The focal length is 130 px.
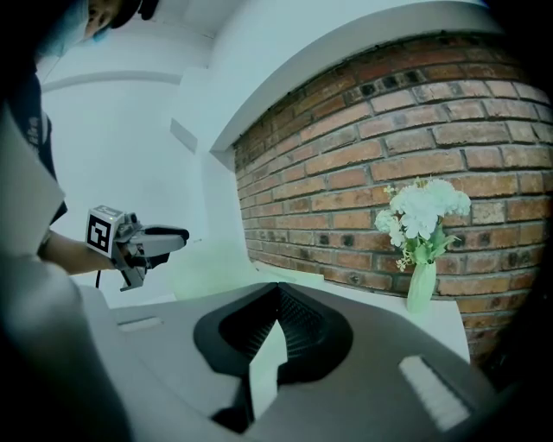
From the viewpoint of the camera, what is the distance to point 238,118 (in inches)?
17.45

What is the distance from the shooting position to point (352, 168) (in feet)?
1.008

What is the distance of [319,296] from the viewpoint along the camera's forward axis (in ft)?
0.250

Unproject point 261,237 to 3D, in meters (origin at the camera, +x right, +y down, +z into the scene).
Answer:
(-0.084, 0.093, 0.647)

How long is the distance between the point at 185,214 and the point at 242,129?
55.5 cm

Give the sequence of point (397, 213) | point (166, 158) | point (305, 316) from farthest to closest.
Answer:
1. point (166, 158)
2. point (397, 213)
3. point (305, 316)

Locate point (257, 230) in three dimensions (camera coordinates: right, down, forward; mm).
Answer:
(-108, 60, 666)

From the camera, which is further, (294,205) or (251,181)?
(251,181)

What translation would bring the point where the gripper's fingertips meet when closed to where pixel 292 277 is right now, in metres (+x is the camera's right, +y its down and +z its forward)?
(0.051, 0.124, 0.268)

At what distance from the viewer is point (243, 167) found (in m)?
0.680

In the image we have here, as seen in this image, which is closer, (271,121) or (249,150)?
(271,121)

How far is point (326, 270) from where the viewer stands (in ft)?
1.337

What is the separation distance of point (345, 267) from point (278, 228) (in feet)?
0.971

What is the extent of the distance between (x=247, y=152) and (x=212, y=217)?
0.399 metres

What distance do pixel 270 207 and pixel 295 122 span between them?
1.164ft

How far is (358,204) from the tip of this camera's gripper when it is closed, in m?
0.314

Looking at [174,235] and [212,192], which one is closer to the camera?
[174,235]

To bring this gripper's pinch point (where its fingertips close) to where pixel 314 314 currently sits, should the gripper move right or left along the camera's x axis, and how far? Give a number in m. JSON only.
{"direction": "right", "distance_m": 0.027}

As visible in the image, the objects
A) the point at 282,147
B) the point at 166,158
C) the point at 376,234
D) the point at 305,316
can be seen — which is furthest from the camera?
the point at 166,158

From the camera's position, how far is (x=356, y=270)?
0.332m

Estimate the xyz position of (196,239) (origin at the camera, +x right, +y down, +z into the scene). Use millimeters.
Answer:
(-457, 113, 657)

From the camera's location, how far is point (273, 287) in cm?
9.4

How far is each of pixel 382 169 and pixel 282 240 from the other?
42.0cm

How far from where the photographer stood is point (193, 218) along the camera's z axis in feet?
2.229

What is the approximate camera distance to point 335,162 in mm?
336

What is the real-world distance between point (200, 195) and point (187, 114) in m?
0.495

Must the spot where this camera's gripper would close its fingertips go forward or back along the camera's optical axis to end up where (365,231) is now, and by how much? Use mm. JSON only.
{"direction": "forward", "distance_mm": 201}
